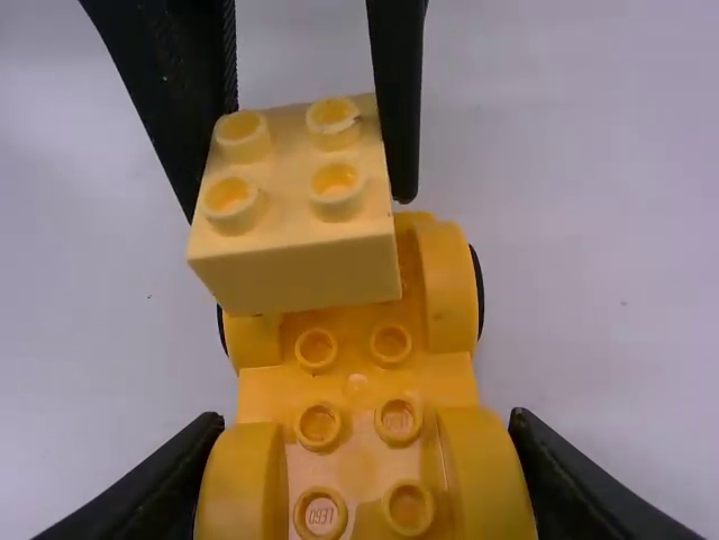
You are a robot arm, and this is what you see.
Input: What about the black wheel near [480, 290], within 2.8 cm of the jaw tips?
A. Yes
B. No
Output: B
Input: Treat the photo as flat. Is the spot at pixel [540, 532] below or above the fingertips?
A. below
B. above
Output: A
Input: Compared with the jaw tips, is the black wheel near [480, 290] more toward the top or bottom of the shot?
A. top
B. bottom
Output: A
